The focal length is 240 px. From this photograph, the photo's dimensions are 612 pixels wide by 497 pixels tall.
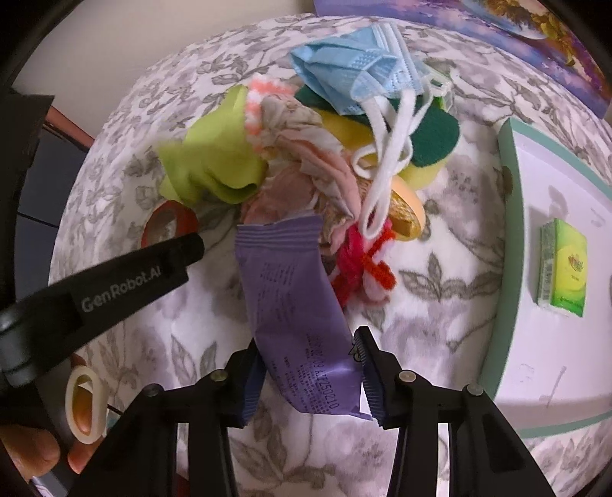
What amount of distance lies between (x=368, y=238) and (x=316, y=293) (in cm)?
3.5

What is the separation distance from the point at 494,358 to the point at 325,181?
13.9cm

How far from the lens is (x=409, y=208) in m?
0.10

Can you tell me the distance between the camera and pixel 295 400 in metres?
0.10

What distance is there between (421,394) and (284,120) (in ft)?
0.43

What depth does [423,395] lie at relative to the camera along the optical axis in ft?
0.21

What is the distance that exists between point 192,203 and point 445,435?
25.7 cm

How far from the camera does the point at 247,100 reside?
0.13 meters

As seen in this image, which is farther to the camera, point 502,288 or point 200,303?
point 200,303

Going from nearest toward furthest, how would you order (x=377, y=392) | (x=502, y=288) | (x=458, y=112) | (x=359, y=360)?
(x=377, y=392) < (x=359, y=360) < (x=502, y=288) < (x=458, y=112)

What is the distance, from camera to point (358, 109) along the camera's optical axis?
8.9 cm

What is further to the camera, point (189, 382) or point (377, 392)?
point (189, 382)

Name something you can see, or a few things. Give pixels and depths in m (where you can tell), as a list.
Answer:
- mask (355, 64)
- purple packet (290, 298): 0.091 m
- yellow-green sponge (432, 141): 0.097 m
- green tissue pack (562, 263)

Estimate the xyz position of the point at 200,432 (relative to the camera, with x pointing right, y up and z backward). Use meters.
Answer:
(-0.031, -0.045, -0.049)

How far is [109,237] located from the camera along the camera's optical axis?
0.21m

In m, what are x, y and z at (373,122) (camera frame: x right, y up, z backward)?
(0.027, 0.063, -0.084)

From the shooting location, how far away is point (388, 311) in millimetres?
136

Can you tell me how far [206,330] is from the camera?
161 millimetres
